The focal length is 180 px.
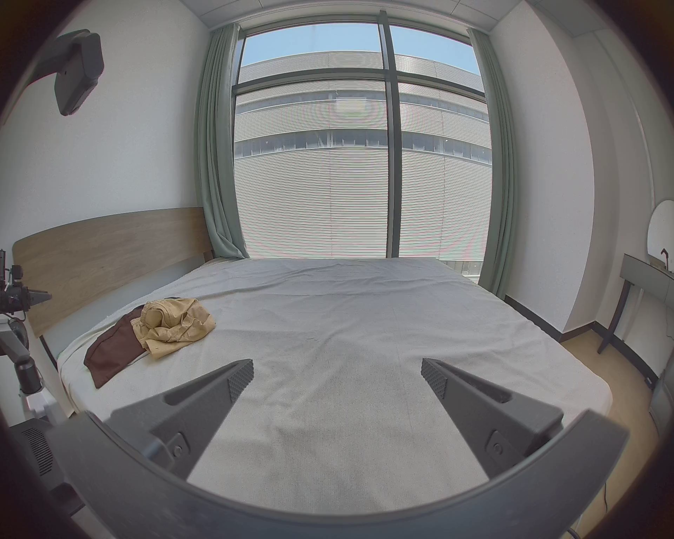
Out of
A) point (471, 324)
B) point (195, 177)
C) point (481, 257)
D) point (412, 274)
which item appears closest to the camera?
point (471, 324)

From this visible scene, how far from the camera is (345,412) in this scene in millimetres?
300

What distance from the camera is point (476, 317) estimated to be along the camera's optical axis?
573 mm

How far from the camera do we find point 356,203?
1457 mm

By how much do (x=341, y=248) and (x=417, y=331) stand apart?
111.4cm

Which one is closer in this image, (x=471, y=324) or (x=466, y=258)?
(x=471, y=324)

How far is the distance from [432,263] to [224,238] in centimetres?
167.2

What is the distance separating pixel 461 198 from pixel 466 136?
0.569 metres

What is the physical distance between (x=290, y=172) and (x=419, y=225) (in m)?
1.151

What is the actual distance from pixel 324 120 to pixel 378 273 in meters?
1.317

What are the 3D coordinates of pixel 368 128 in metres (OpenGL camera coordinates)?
(0.266, 1.176, -1.273)

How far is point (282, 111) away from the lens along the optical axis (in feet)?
3.959

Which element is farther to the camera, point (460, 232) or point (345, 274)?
point (460, 232)

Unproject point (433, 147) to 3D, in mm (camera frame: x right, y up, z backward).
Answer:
(791, 1003, -1209)

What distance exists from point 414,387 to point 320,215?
1.372 m

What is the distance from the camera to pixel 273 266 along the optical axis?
125.3 cm

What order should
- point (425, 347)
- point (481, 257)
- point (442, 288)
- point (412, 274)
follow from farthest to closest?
point (481, 257)
point (412, 274)
point (442, 288)
point (425, 347)

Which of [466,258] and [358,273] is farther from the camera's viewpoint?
[466,258]

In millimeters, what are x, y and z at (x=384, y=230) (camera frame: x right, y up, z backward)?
(414, 341, -1530)

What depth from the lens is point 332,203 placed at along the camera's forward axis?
1.448 metres

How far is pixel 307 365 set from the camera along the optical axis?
424 millimetres

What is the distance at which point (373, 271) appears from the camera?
3.645 feet

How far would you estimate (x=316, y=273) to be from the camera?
1.101 metres
